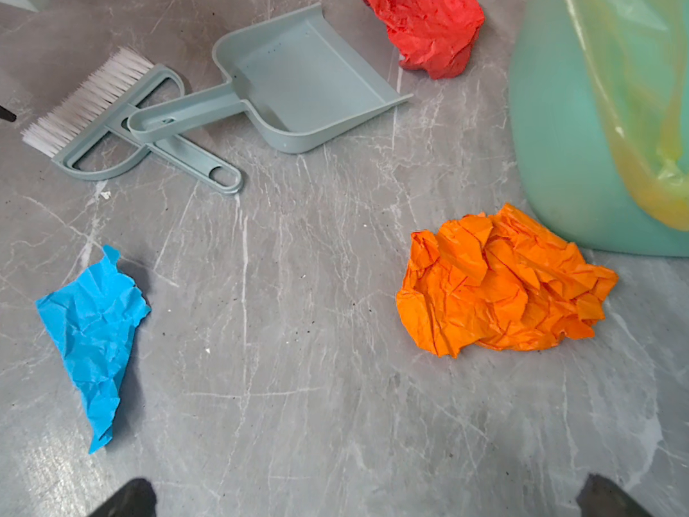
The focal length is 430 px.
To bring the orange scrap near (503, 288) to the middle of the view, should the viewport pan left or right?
Right.
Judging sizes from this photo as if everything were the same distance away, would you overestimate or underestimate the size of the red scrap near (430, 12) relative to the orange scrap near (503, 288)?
Underestimate.
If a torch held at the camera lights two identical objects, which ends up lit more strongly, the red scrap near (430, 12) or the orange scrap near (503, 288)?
The orange scrap.
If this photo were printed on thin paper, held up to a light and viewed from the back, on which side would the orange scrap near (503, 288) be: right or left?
Left.
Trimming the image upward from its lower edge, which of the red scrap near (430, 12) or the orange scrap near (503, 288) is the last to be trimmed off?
The red scrap.
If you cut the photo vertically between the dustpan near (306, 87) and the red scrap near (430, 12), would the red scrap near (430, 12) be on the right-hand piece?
Yes.
